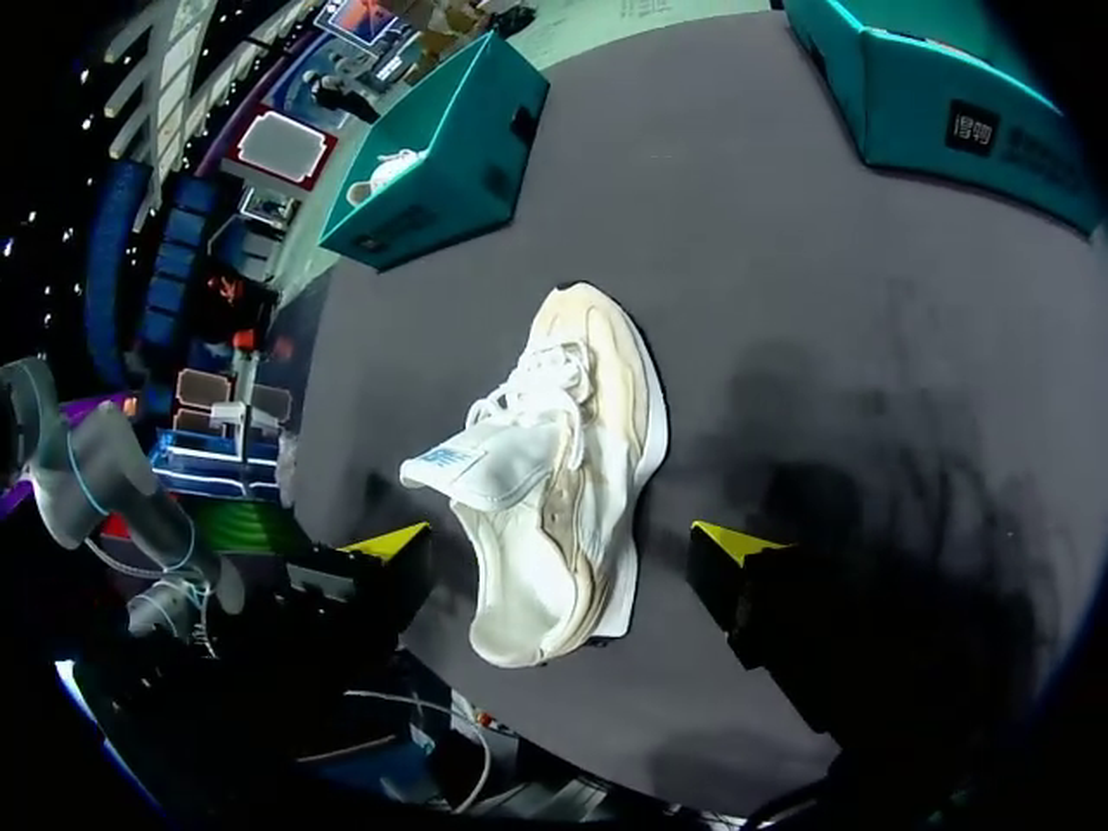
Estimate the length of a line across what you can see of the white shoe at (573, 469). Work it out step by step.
Physical span ≈ 15.9 cm
Opposite edges: (459, 519), (667, 429)
Apparent span = √((667 - 459)² + (519 - 429)²) = 227 px
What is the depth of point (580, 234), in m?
0.347
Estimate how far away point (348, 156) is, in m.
4.092
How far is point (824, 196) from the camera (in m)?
0.210
